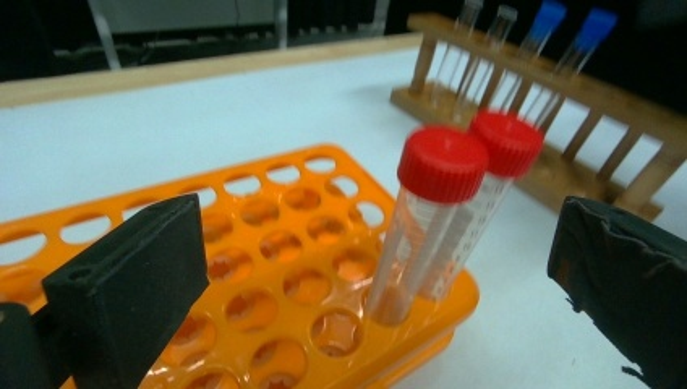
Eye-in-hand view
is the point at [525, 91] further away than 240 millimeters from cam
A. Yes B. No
A
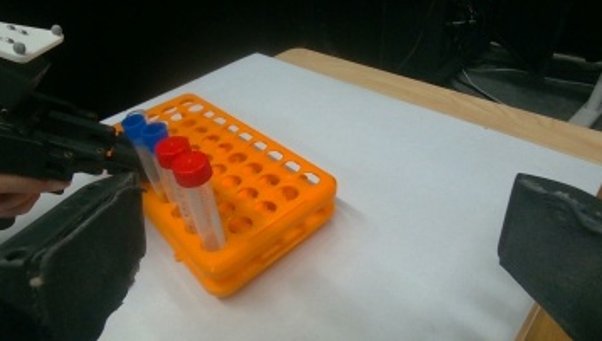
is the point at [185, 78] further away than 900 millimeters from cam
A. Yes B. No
A
